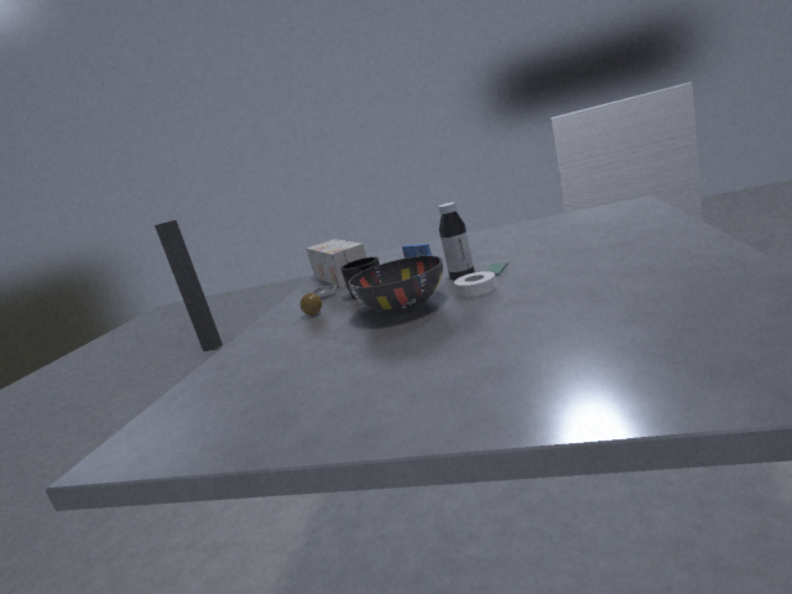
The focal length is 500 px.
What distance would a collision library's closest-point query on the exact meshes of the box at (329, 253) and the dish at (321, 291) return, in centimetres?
Around 1.6 cm.
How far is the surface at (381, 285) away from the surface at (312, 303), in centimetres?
Around 19.6 cm.
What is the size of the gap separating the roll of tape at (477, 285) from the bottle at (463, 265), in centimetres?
Around 4.5 cm.
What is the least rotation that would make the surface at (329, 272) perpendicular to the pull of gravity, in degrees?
Around 89°.
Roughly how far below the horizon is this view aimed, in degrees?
Around 16°.
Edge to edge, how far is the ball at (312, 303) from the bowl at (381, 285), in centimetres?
Around 9.2 cm.
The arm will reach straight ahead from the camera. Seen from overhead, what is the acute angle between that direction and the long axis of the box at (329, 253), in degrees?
Around 22°.
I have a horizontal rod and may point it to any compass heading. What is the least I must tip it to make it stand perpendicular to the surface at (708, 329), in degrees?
Around 90°.
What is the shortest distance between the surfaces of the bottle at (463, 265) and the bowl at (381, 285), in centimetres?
Around 4.8 cm.
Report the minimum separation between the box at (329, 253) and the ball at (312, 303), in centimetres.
Around 13.5 cm.
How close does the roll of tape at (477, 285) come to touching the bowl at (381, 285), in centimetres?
Around 2.4 cm.
